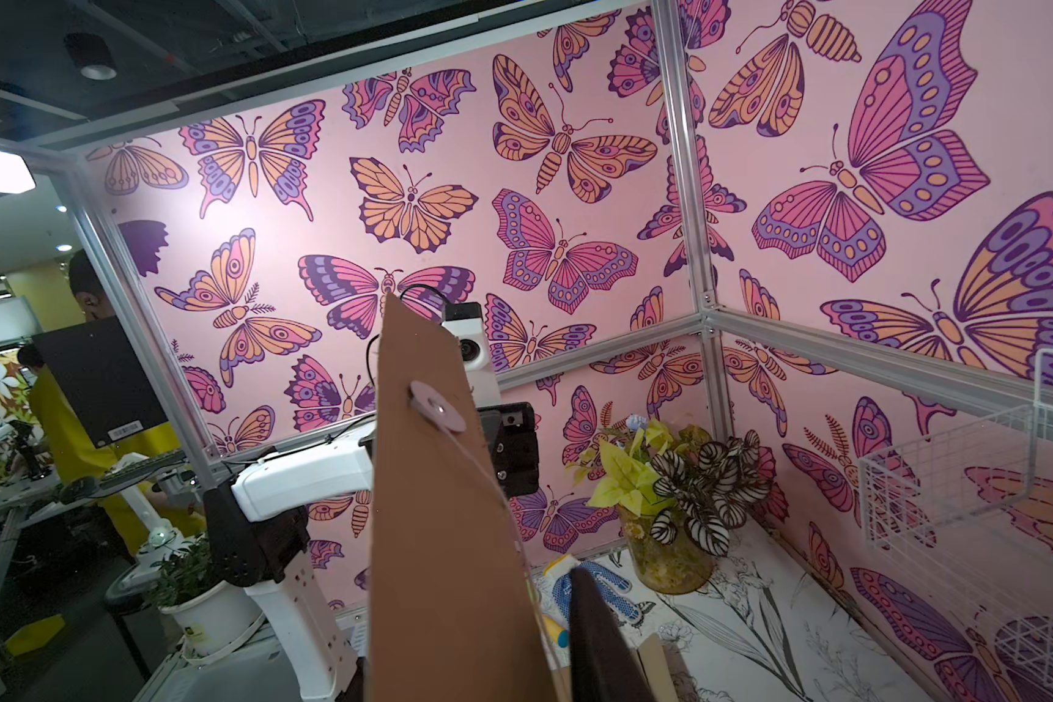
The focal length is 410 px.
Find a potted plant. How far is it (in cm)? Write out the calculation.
Location: (212, 609)
Edges: (169, 556), (232, 642)
Size in pixels = √((232 - 169)² + (642 - 556)²) = 107 px
Real size ≈ 21.7 cm
Depth = focal length · real size / size in pixels = 410 · 21.7 / 107 = 83.1 cm
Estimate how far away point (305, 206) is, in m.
0.735
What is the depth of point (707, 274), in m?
0.798
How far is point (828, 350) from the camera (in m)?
0.517
